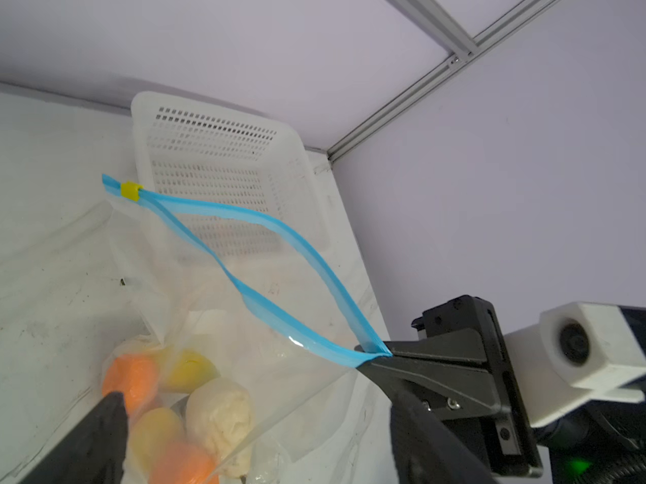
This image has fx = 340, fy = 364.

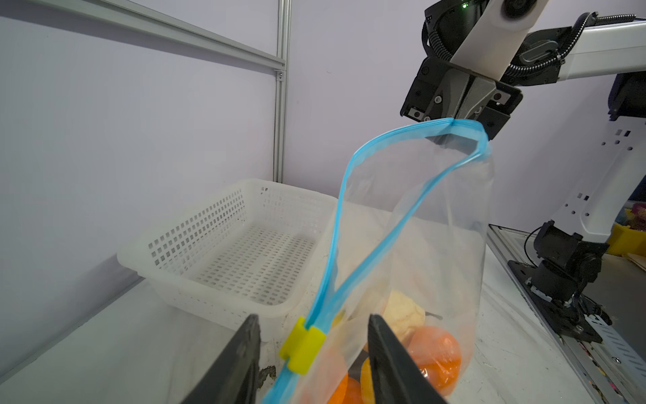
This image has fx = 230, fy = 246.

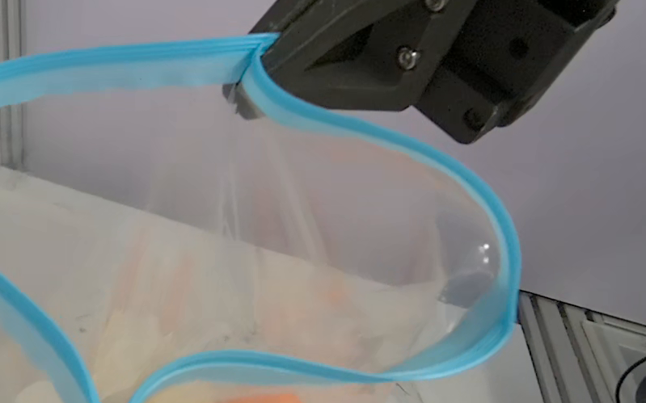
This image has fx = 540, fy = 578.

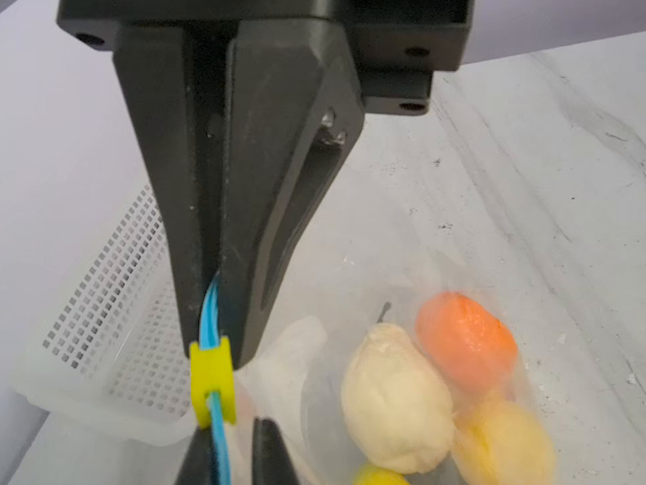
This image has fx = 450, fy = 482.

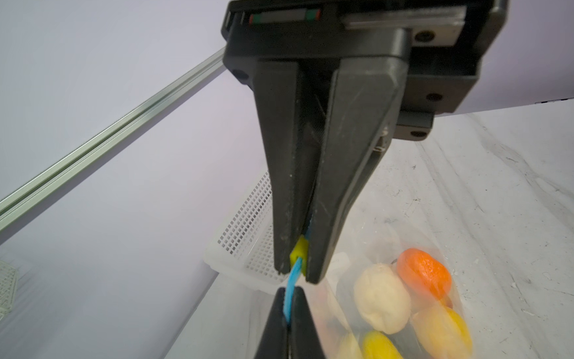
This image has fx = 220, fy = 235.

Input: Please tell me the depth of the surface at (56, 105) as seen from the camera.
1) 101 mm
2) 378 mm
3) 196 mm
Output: 2) 378 mm
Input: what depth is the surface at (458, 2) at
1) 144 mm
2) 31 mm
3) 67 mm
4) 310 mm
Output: 3) 67 mm
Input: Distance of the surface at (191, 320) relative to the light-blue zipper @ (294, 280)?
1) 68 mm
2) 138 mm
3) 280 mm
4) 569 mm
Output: 4) 569 mm
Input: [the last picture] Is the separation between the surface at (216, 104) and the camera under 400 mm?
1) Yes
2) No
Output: 2) No
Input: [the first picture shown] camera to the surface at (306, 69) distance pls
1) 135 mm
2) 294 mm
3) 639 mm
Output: 3) 639 mm
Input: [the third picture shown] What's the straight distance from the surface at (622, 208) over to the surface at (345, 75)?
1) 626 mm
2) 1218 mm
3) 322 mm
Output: 1) 626 mm
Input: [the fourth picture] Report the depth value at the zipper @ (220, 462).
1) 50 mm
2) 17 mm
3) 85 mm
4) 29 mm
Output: 3) 85 mm
